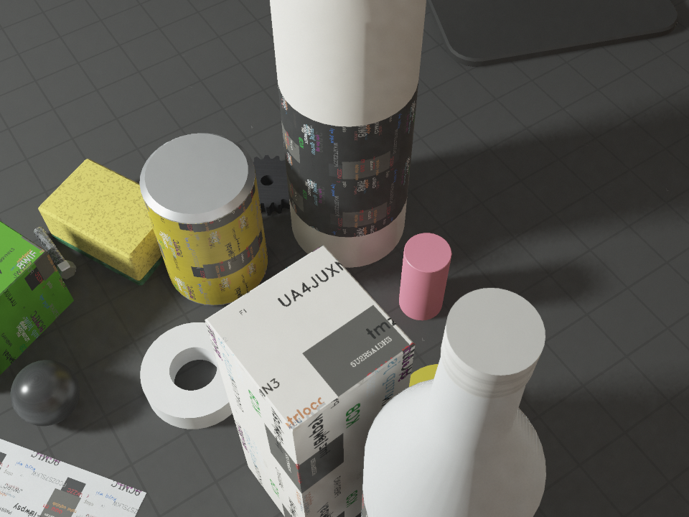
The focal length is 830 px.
the cylinder at (x=424, y=276) distance from the bolt at (x=55, y=254) ... 27.7 cm
far object the bolt at (x=55, y=254) vs the spot at pixel (x=481, y=382) ... the bolt at (x=55, y=254)
the box at (x=309, y=381) depth estimate ... 35.6 cm
measured depth of the spot at pixel (x=213, y=138) ... 54.6 cm
